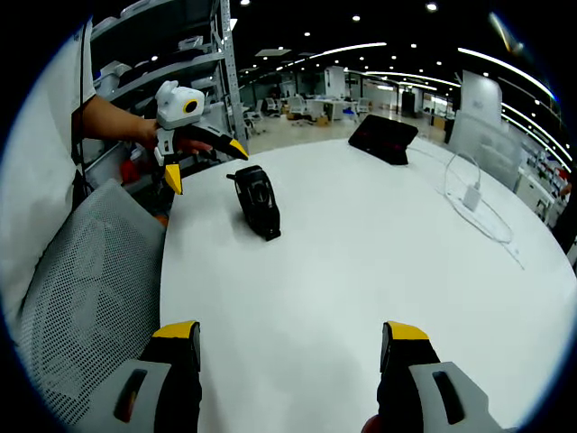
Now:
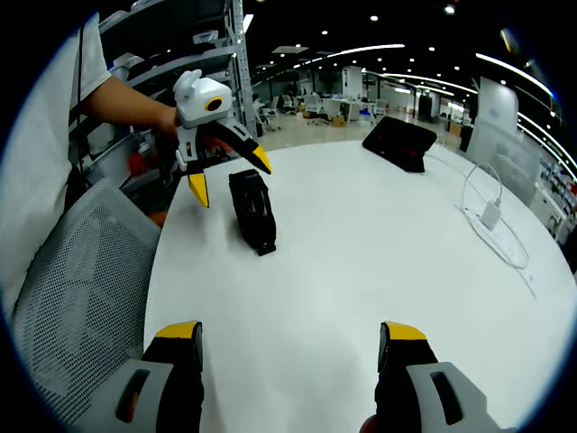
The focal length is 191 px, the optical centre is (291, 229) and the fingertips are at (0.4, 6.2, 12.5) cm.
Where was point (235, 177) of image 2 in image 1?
[241, 173]
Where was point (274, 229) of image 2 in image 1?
[277, 217]
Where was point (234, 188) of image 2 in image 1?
[239, 182]
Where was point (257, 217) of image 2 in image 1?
[262, 207]
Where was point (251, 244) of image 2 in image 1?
[256, 232]
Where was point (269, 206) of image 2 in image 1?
[273, 196]
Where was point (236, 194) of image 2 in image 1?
[243, 188]
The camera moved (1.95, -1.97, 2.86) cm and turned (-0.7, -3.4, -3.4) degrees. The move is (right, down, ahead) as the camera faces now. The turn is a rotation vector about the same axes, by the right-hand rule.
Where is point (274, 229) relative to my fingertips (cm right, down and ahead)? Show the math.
Match in image 1: (277, 217)
Lens distortion: small
Without the rotation = (277, 217) rotated by (0.7, 3.4, 3.4) degrees = (289, 214)
Parallax in x = 289 - 274 = 15 px
Pixels from centre = 289 - 291 = -2 px
Depth = (focal length * move right - pixels from centre * move ahead) / parallax = (191 * 1.95 - (-2) * 2.86) / 15 = (372.45 - (-5.72)) / 15 = 378.17 / 15 = 25.2 cm
Right of the camera = (x - centre x) * depth / focal length = (274 - 291) * 25.2 / 191 = -2.2 cm
Down from the camera = (y - centre y) * depth / focal length = (229 - 229) * 25.2 / 191 = 0.0 cm
From the fingertips = (right, down, depth) - fingertips = (-2.2, 0.0, 25.2) - (0.4, 6.2, 12.5) = (-2.6, -6.2, 12.7) cm
Would the fingertips close on that exact spot? no
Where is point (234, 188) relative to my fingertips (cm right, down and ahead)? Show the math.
Match in image 1: (239, 182)
Lens distortion: small
Without the rotation = (239, 182) rotated by (0.7, 3.4, 3.4) degrees = (254, 178)
Parallax in x = 254 - 234 = 20 px
Pixels from centre = 254 - 291 = -37 px
Depth = (focal length * move right - pixels from centre * move ahead) / parallax = (191 * 1.95 - (-37) * 2.86) / 20 = (372.45 - (-105.82)) / 20 = 478.27 / 20 = 23.9 cm
Right of the camera ≈ -7.3 cm
Down from the camera ≈ -5.3 cm
From the fingertips = (right, down, depth) - fingertips = (-7.3, -5.3, 23.9) - (0.4, 6.2, 12.5) = (-7.7, -11.5, 11.4) cm
Would the fingertips close on that exact spot? no
